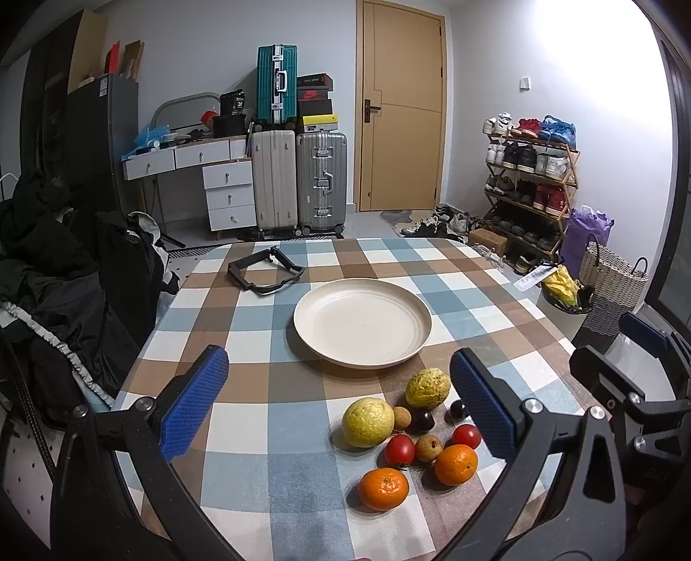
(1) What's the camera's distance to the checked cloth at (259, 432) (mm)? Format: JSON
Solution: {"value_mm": 228}
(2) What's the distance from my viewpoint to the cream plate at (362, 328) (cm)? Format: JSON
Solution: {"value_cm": 37.6}
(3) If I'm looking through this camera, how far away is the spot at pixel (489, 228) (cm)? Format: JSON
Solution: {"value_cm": 165.3}
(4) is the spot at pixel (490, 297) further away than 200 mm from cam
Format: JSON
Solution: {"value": true}
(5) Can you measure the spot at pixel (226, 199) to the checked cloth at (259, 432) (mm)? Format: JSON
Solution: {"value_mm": 1714}
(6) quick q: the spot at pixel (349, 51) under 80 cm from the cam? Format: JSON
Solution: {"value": false}
